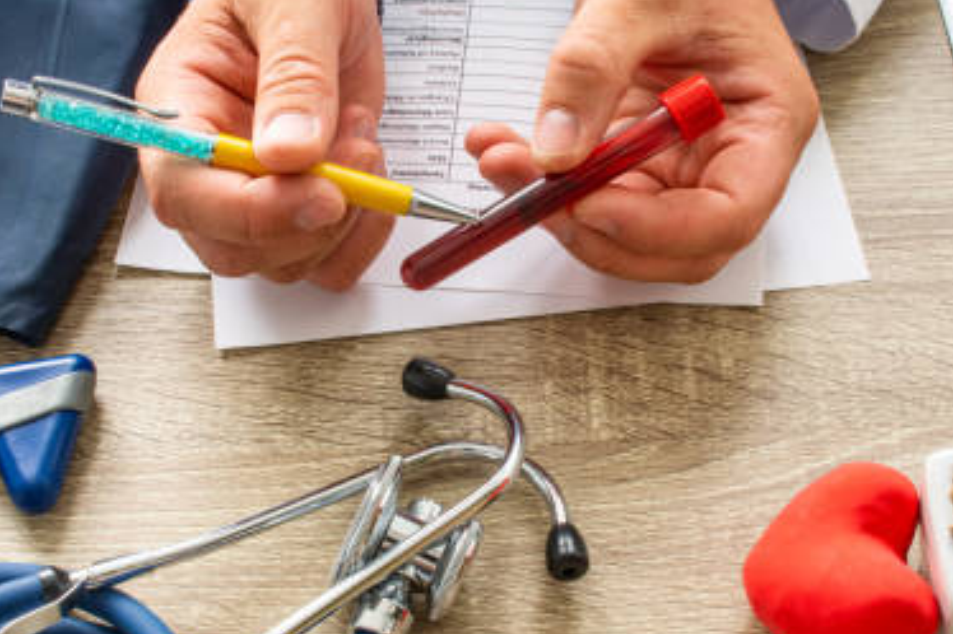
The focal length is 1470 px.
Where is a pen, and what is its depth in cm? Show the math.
Position in the image: (200, 143)
Edge pixels: (1, 92), (475, 215)
Size in the image = sqrt((475 - 1)**2 + (215 - 92)**2) = 490 px
True size ~ 13.6 cm
Distance = focal length * true size / size in the image = 1470 * 13.6 / 490 = 40.8 cm
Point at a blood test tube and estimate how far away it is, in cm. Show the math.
Position in the image: (569, 184)
Edge pixels: (403, 281), (714, 95)
Size in the image = sqrt((714 - 403)**2 + (281 - 95)**2) = 362 px
True size ~ 10.4 cm
Distance = focal length * true size / size in the image = 1470 * 10.4 / 362 = 42.2 cm
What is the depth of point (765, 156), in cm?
43.5
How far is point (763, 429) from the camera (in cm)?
42.7
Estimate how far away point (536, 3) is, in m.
0.50
